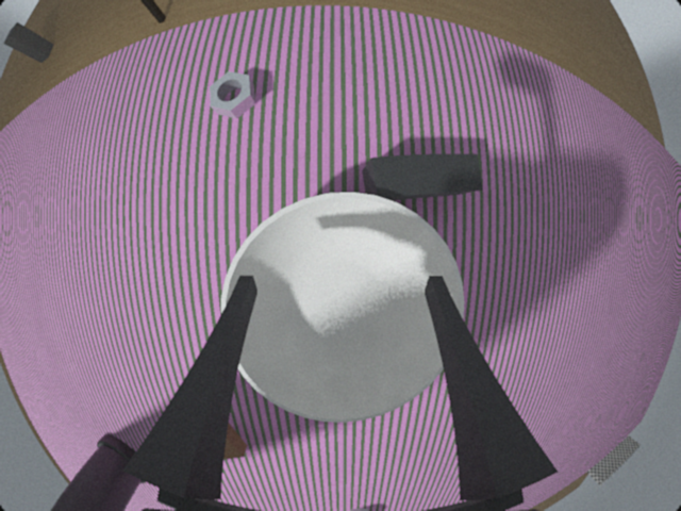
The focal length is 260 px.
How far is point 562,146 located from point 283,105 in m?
0.286

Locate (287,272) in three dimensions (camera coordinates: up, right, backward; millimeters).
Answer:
(-12, -37, -184)

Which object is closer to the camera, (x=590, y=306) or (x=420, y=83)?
(x=420, y=83)

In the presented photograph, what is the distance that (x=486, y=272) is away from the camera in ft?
0.669

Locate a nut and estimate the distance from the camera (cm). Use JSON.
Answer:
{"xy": [226, 88], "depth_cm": 16.5}

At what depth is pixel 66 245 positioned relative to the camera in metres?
0.173

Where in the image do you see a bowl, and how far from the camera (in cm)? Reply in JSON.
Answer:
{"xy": [342, 306], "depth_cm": 19.4}

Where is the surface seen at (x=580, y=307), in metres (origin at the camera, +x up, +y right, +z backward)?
(-0.063, 0.292, -0.220)

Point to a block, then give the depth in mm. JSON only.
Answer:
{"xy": [421, 176], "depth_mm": 152}

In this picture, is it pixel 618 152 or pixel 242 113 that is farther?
pixel 618 152

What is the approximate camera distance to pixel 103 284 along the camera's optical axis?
182mm

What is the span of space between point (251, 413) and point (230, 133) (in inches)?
9.64

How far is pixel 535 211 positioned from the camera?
201 millimetres

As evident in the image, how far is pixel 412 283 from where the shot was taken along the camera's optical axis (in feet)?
0.608

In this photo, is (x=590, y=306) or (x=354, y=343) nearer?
(x=354, y=343)

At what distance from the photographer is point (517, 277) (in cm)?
20.7

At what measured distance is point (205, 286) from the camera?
190 mm

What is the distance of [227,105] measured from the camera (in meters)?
0.158

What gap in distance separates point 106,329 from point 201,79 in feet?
0.849
